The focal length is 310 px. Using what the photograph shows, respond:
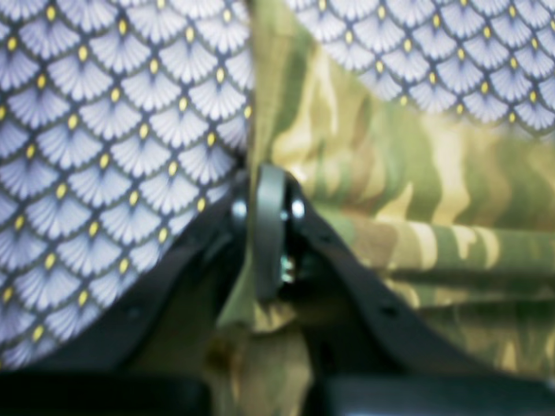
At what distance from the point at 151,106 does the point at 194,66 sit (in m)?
0.036

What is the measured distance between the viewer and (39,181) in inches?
6.69

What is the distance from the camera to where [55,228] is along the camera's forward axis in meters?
0.171

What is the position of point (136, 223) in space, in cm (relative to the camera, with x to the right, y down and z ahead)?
(-8.3, 0.9, 18.0)

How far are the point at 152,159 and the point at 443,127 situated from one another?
0.177 metres

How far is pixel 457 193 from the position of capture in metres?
0.185

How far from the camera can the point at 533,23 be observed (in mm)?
228

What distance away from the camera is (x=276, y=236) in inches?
4.08

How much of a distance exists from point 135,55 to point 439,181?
0.625 feet

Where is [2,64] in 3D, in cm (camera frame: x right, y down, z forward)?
(-15.7, -8.2, 16.8)

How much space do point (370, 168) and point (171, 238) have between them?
0.119 m

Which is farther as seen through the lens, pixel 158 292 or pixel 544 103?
pixel 544 103

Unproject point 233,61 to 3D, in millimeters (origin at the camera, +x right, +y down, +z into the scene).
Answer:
(-27, -90, 191)

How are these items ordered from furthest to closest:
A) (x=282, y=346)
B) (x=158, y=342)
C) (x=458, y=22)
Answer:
(x=458, y=22) > (x=282, y=346) > (x=158, y=342)

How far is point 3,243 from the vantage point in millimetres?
166

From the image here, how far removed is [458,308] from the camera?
0.184 metres

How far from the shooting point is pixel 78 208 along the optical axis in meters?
0.174

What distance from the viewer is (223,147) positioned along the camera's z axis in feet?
0.619

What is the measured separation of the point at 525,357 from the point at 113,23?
12.39 inches

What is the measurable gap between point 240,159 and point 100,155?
0.267ft

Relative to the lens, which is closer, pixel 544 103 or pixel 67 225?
pixel 67 225

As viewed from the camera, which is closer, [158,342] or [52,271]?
[158,342]

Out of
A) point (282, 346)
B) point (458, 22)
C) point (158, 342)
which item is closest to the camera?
point (158, 342)
